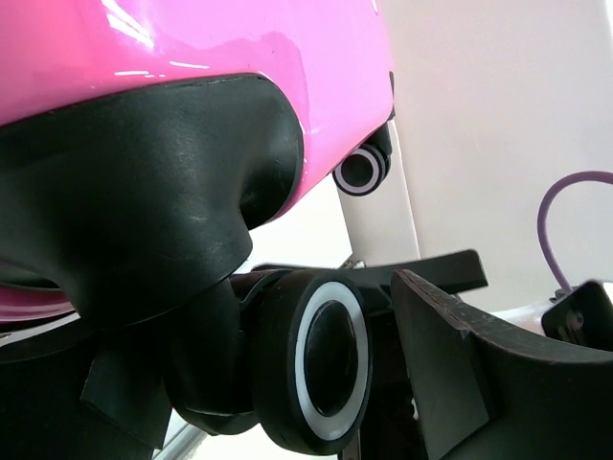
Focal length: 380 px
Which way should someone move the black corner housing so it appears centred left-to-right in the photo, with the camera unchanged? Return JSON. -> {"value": "right"}
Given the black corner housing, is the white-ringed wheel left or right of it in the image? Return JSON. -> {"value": "right"}
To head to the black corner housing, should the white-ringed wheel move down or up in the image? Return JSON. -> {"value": "up"}
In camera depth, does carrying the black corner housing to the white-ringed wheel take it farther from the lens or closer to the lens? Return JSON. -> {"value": "farther"}
